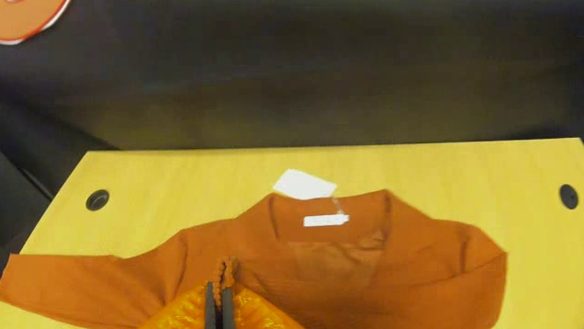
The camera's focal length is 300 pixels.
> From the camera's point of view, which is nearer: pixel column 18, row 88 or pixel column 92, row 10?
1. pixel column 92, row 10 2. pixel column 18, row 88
1
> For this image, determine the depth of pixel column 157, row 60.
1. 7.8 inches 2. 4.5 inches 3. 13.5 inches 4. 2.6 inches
3
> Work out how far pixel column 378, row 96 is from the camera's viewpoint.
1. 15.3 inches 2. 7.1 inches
1
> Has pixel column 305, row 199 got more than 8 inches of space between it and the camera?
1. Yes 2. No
1
